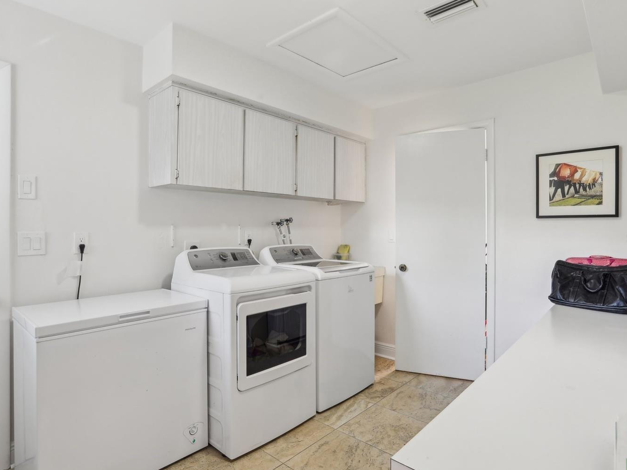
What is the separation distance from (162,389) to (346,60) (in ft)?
8.22

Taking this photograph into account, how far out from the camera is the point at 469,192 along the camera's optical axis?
10.7 feet

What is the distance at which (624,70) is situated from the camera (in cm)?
226

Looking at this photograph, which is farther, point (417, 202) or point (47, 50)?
point (417, 202)

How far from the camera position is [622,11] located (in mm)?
1565

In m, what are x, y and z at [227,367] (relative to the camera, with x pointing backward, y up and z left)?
(-2.07, -0.75, 0.49)

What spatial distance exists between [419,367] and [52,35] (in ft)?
12.1

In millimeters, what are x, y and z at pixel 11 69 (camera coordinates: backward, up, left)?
(-1982, 909, 1660)

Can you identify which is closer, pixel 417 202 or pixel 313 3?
pixel 313 3

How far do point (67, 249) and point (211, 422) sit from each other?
134cm

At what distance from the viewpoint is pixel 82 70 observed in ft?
7.37

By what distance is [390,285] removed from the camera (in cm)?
385

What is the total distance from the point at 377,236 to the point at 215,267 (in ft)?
6.12

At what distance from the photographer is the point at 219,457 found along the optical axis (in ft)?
6.88

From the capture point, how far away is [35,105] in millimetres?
2066

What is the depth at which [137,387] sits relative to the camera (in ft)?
6.10

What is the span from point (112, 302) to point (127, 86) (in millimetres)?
1422

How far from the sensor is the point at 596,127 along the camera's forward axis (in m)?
2.75

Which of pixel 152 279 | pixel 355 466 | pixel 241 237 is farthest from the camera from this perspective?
pixel 241 237

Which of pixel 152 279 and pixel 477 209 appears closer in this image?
pixel 152 279

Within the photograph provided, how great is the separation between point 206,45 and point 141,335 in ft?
6.08

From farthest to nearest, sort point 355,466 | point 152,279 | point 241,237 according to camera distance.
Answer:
point 241,237
point 152,279
point 355,466

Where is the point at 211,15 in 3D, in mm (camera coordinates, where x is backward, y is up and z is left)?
(-2210, 1307, 611)
